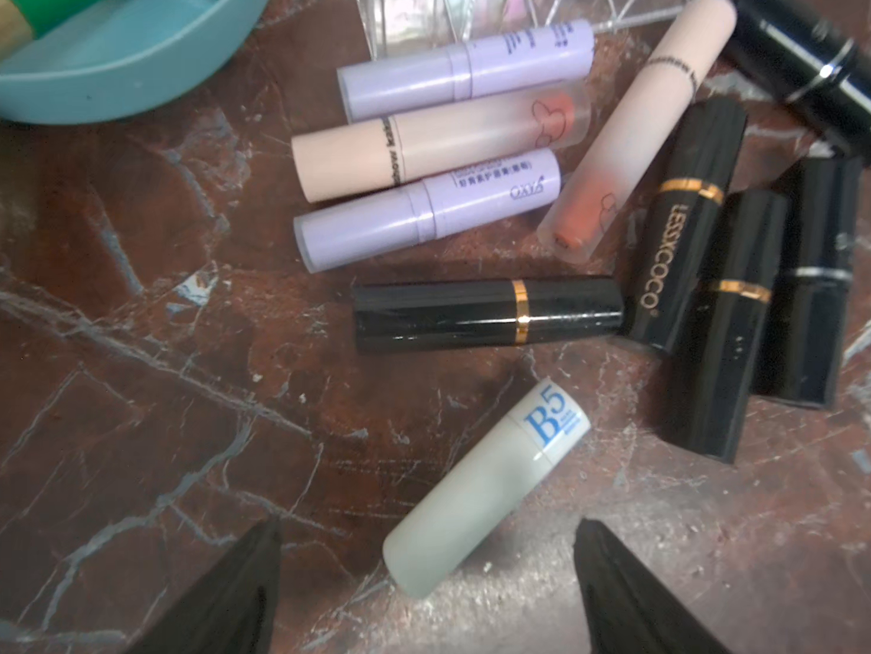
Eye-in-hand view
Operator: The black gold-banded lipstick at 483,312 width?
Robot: 1.8cm
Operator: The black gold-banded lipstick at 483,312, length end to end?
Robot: 7.9cm
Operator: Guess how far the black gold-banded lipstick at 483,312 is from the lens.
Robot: 11.4cm
